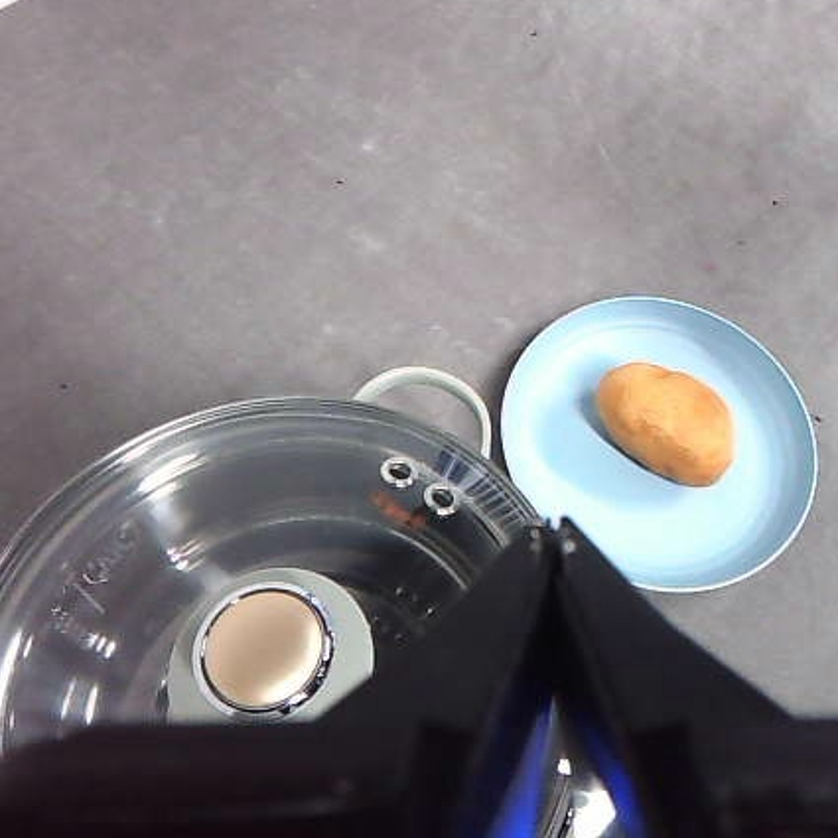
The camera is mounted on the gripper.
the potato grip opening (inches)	2.4
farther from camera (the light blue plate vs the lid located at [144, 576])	light blue plate
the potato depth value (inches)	20.7
